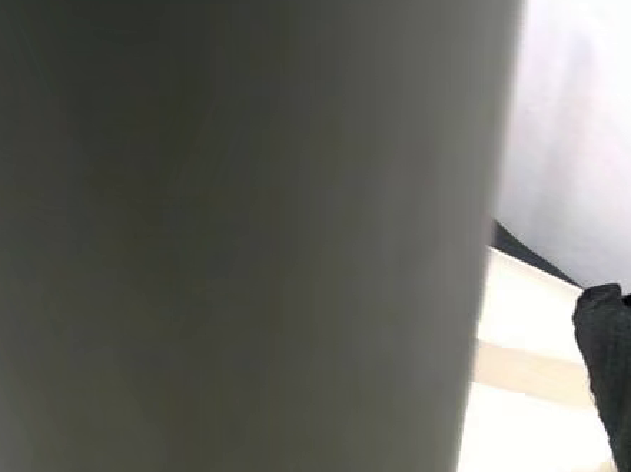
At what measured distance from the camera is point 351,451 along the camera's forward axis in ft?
0.15

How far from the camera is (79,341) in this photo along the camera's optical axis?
0.04 meters

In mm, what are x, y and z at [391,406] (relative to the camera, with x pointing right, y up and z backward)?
(6, -14, -48)

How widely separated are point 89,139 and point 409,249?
25 mm

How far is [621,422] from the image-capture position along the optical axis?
8.0 centimetres

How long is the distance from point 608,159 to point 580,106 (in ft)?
0.21

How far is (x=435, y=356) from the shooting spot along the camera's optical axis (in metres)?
0.05

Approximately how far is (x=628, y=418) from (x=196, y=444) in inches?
2.49

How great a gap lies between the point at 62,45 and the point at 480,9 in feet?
0.14

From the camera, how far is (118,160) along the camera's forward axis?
37 millimetres

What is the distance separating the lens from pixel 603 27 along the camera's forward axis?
512 mm

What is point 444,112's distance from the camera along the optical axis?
0.05 m

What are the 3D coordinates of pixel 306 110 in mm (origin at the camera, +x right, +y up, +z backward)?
(-1, 9, -40)

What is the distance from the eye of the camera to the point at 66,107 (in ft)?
0.12

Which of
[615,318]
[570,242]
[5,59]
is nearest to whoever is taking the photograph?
[5,59]

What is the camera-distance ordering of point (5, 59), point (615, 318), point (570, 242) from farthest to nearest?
point (570, 242), point (615, 318), point (5, 59)

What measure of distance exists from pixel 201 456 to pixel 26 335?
0.051 ft

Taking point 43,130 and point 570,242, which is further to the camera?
point 570,242

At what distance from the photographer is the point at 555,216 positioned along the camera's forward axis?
58.1 cm

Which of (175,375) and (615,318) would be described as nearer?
(175,375)

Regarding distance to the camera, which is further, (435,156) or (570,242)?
(570,242)

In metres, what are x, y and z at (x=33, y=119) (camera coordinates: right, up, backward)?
(-0.018, 0.007, -0.037)
